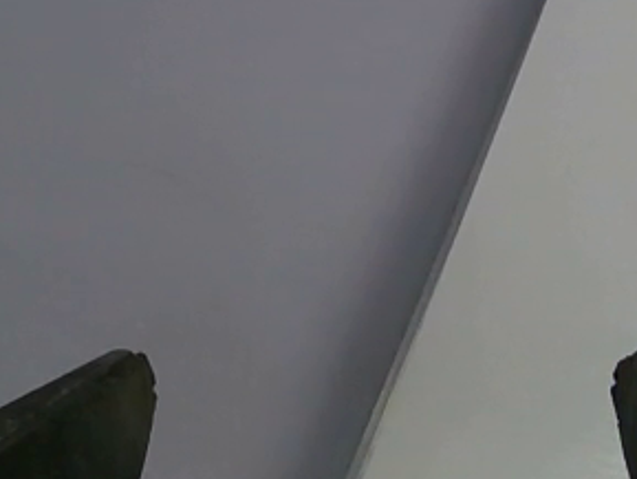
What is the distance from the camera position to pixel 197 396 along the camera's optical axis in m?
0.362

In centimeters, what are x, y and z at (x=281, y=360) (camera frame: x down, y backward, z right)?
(5.7, -40.5, -1.7)

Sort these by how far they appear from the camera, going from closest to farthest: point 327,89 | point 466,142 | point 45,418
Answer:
point 45,418 → point 327,89 → point 466,142

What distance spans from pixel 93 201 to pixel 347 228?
0.516ft

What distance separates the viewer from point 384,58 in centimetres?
42.7

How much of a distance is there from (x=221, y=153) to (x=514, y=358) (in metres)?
0.176

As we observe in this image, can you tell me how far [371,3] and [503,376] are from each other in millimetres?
189

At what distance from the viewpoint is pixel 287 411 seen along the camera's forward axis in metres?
0.415

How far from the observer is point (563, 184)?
1.453 ft

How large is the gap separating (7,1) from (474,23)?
30.2 centimetres

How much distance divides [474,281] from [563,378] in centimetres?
7.1

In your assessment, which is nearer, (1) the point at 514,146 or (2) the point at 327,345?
(2) the point at 327,345

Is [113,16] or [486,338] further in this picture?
[486,338]

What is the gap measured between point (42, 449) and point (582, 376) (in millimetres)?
328

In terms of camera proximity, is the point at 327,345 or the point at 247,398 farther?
the point at 327,345

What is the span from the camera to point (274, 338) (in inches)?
15.62

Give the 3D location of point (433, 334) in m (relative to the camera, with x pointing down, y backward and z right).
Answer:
(0.049, -0.441, 0.060)

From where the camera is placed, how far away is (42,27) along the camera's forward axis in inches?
10.60

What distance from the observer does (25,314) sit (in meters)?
0.285

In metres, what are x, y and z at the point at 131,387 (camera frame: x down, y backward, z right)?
(0.024, -0.143, -0.030)

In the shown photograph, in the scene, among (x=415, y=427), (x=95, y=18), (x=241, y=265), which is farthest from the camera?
(x=415, y=427)

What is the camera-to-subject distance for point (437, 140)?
480 mm

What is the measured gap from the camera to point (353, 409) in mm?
459
